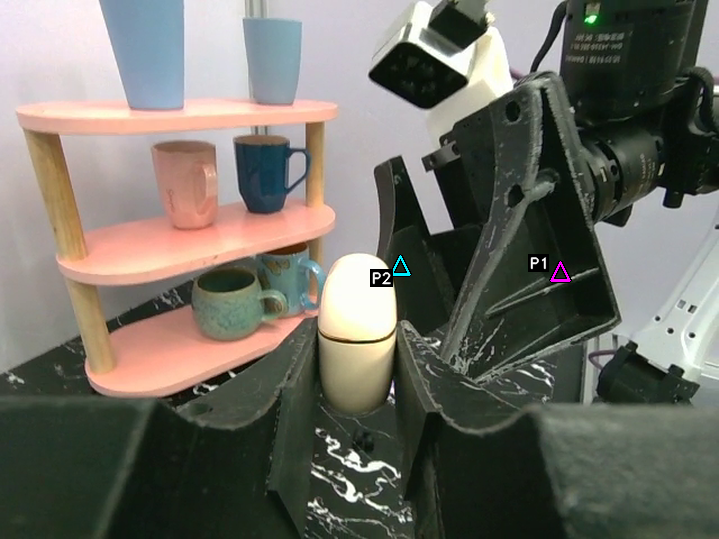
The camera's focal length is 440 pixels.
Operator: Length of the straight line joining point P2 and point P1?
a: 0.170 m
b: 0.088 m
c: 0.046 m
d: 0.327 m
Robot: b
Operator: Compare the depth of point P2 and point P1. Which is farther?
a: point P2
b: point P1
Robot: a
